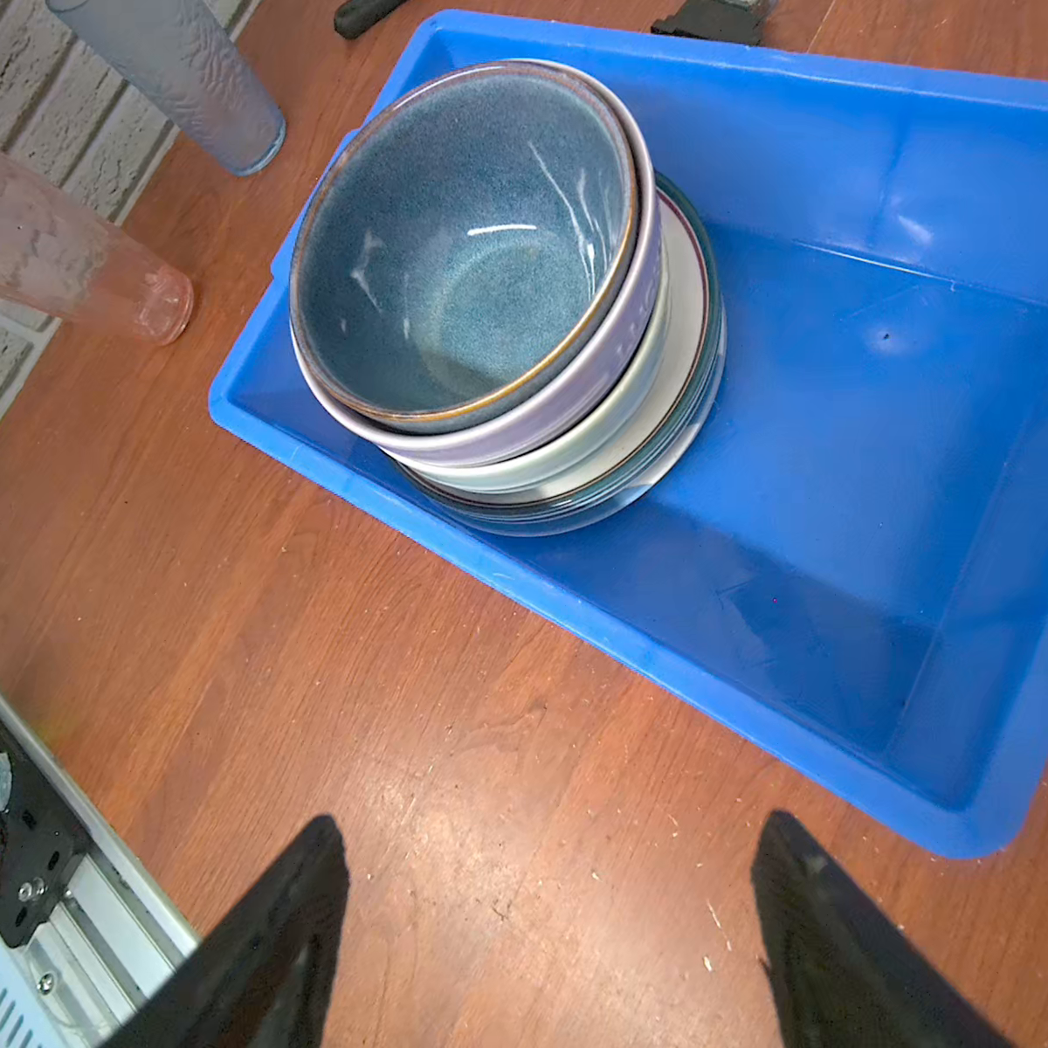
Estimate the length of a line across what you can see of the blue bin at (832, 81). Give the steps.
Actual size: about 24.1 cm
Opposite edges: (592, 644), (911, 67)
Apparent size = sqrt((911 - 592)^2 + (644 - 67)^2) = 659 px
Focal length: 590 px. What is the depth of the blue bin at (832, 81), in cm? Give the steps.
Depth = focal length * actual size / apparent size = 590 * 24.1 / 659 = 21.6 cm
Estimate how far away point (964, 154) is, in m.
0.234
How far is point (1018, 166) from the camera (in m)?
0.229
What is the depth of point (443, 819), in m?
0.309
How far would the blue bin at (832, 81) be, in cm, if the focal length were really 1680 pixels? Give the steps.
Depth = focal length * actual size / apparent size = 1680 * 24.1 / 659 = 61.4 cm
